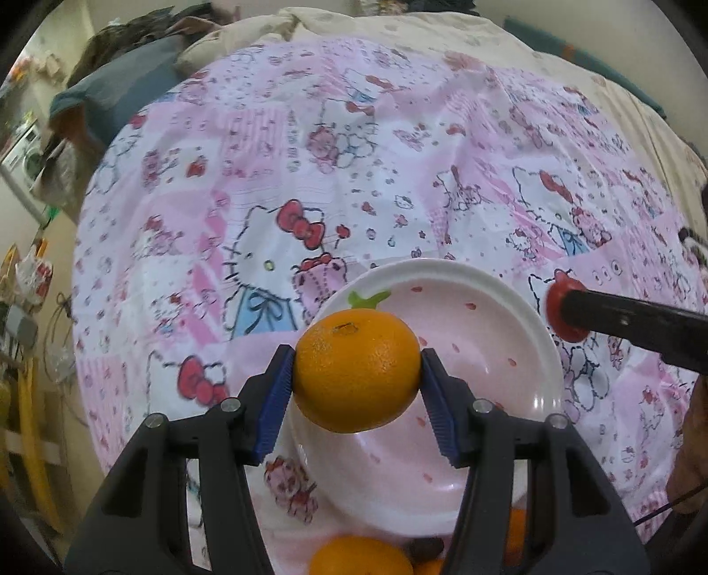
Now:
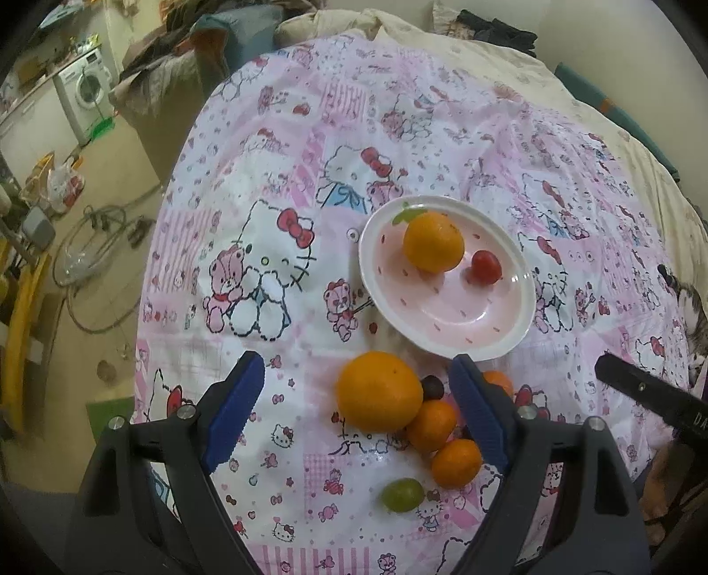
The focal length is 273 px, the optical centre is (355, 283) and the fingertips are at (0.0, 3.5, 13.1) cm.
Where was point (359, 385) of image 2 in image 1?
out of view
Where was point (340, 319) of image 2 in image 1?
[293, 503]
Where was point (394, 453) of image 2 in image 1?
out of view
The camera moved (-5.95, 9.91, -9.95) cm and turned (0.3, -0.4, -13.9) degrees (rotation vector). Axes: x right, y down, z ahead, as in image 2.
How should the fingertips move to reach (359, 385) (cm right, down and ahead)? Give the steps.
Match in image 1: out of view, so can't triangulate
Depth by eye ~ 17.6 cm
Right of the camera ~ 0.3 cm
Down from the camera ~ 6.9 cm
Offset = (right, down, depth) - fingertips = (0.3, 6.9, 17.6) - (0.0, 3.5, 13.1) = (0.3, 3.4, 4.5) cm
Is that point where the fingertips would close? no
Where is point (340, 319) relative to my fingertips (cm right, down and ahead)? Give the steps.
Match in image 1: (293, 503)
Lens distortion: too large to triangulate
Depth by eye ~ 23.1 cm
Right of the camera = (x - centre x) * depth / focal length = (340 - 355) * 23.1 / 273 = -1.3 cm
Down from the camera = (y - centre y) * depth / focal length = (319 - 283) * 23.1 / 273 = 3.0 cm
Offset = (right, down, depth) - fingertips = (-1.3, 3.0, 23.1) - (0.0, 3.5, 13.1) = (-1.3, -0.5, 10.0) cm
Is that point where the fingertips would close? no
